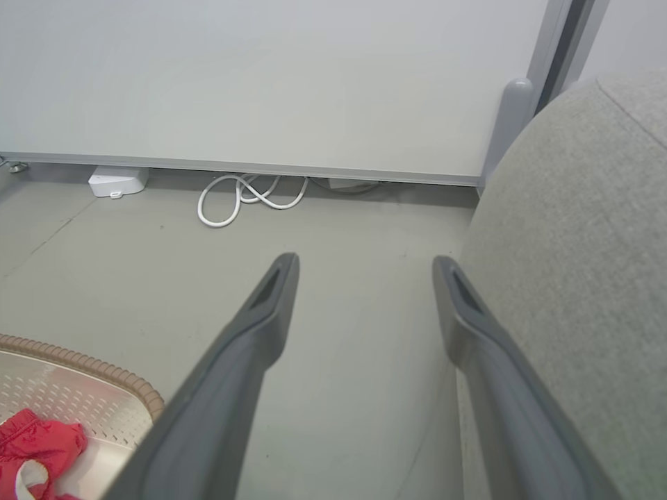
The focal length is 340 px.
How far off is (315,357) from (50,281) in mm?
436

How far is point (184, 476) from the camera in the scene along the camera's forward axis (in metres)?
0.056

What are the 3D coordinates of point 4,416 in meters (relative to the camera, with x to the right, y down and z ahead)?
(-0.329, 0.167, 0.352)

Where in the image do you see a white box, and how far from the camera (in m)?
[117,182], 0.701 m

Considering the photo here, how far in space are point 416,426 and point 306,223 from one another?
382 mm

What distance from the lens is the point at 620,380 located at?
95 mm

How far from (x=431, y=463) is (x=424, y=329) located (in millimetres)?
162

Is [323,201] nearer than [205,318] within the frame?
No

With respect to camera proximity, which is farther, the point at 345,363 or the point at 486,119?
the point at 486,119

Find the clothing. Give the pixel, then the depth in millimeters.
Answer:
(3,451), 307 millimeters

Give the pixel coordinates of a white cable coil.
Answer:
[249,198]

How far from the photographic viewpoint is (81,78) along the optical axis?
1.845 feet

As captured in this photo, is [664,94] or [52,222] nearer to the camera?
[664,94]

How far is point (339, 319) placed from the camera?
18.60 inches

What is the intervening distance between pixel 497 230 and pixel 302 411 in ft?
0.966

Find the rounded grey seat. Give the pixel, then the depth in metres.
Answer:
[655,278], 0.096 metres

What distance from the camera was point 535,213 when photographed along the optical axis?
17.0cm

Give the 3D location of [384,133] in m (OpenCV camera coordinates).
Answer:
(0.083, -0.190, 0.546)

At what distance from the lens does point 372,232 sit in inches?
23.59

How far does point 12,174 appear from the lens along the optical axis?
30.98 inches

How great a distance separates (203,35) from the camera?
19.23 inches
